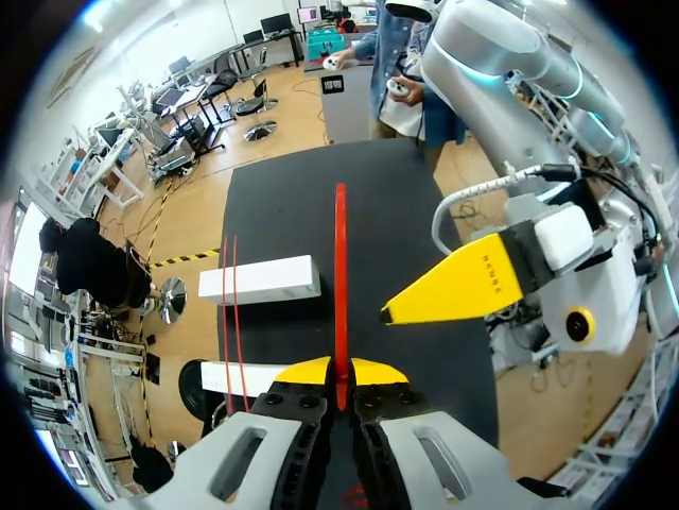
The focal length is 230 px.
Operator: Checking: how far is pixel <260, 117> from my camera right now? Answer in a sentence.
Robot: From the viewpoint of this photo, pixel <260, 117> is 2180 mm away.
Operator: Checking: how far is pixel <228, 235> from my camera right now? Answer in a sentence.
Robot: From the viewpoint of this photo, pixel <228, 235> is 623 mm away.
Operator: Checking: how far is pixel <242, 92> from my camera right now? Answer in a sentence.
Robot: From the viewpoint of this photo, pixel <242, 92> is 2537 mm away.
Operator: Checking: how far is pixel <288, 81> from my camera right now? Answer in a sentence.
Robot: From the viewpoint of this photo, pixel <288, 81> is 2594 mm away.
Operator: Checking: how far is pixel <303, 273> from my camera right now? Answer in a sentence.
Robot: From the viewpoint of this photo, pixel <303, 273> is 443 mm away.
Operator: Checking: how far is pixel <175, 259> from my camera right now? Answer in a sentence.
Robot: From the viewpoint of this photo, pixel <175, 259> is 1516 mm away.
